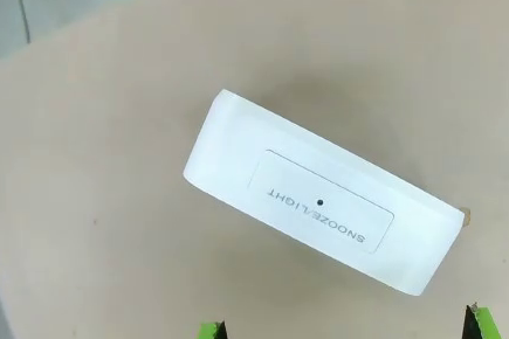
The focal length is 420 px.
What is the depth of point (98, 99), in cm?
27.0
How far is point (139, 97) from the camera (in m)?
0.27
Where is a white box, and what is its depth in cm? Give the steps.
Position in the image: (323, 194)
Opposite edges: (200, 132), (443, 258)
Apparent size = sqrt((443 - 200)^2 + (258 - 132)^2) = 274 px
Physical size ≈ 13.2 cm
Depth = focal length * physical size / apparent size = 420 * 13.2 / 274 = 20.2 cm
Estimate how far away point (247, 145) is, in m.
0.19
